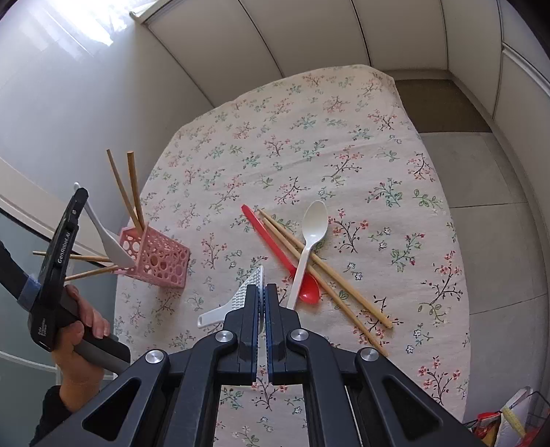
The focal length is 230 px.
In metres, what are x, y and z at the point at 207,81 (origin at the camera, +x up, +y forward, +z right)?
(0.694, 0.893, -0.314)

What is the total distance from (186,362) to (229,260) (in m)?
0.26

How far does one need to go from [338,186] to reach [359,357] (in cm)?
26.0

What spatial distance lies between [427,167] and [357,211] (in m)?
0.13

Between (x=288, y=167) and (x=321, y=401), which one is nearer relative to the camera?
(x=321, y=401)

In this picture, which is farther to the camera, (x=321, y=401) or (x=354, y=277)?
(x=354, y=277)

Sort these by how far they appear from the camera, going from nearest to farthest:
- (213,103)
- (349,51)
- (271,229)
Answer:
(271,229) → (349,51) → (213,103)

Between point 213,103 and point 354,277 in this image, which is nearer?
point 354,277

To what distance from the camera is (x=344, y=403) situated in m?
0.04

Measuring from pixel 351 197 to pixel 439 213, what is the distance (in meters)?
0.12

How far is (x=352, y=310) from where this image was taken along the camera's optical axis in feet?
0.73

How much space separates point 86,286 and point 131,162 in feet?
1.10

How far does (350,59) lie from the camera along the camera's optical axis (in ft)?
2.40

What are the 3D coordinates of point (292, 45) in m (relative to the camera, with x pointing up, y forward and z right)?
(0.736, 0.710, 0.083)

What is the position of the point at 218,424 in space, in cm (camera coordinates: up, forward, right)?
(-26.9, 20.4, -7.1)

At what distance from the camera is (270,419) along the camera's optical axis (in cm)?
19.2

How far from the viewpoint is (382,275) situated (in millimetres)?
227

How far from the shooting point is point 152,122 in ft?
2.24

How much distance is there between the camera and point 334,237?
0.889 ft

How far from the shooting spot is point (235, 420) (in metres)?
0.20

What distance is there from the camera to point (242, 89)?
939 millimetres

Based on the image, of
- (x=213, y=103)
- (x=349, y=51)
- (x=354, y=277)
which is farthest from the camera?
(x=213, y=103)

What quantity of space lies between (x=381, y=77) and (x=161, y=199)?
585 mm
